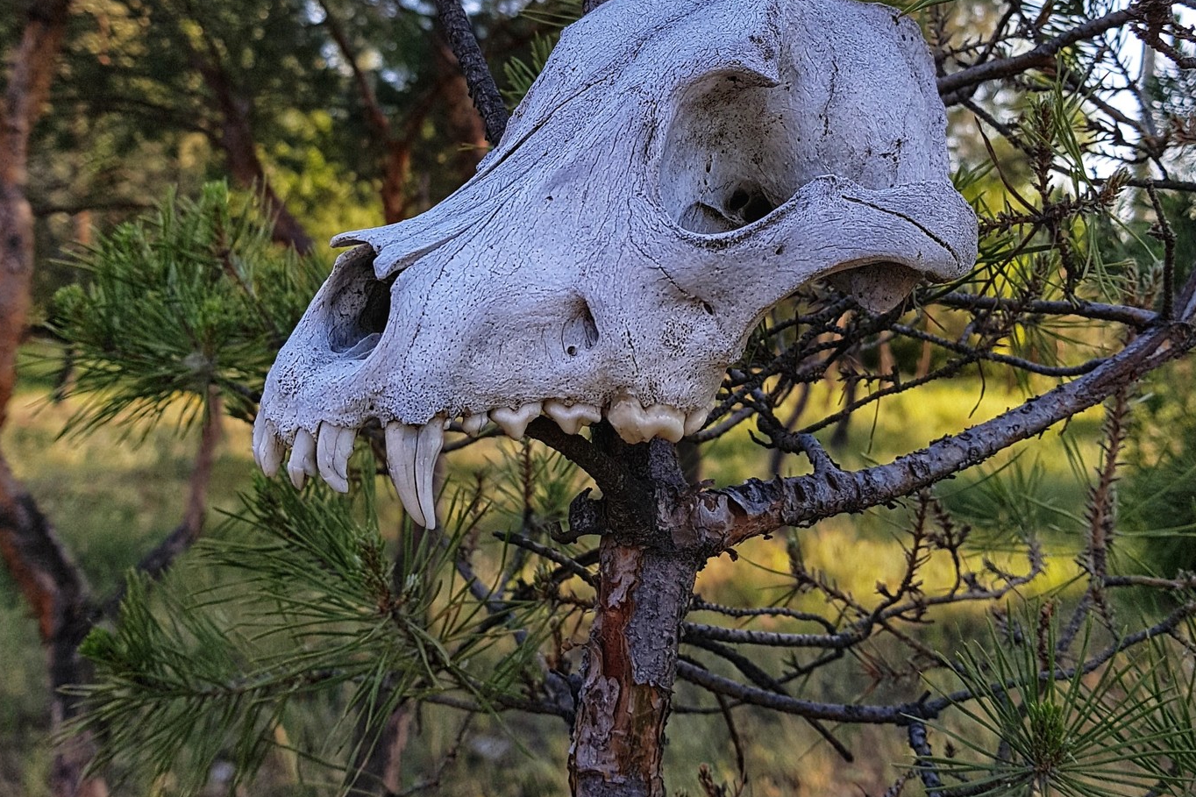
> how far away is the spot at pixel <791, 264> from the camera in this shot
34.1 centimetres
> What's the range from the camera to the forked branch near <964, 444>?
37.8 centimetres
> Along the viewing direction, how far away is the white skull near <631, 230>?
33.9 centimetres
> In three-dimensional space, how far apart are the spot at pixel <791, 264> and the spot at pixel <591, 107>?
6.4 centimetres
> What's the straight distance from the white skull near <631, 230> over to the forked branch near <964, 444>?
10.7 centimetres
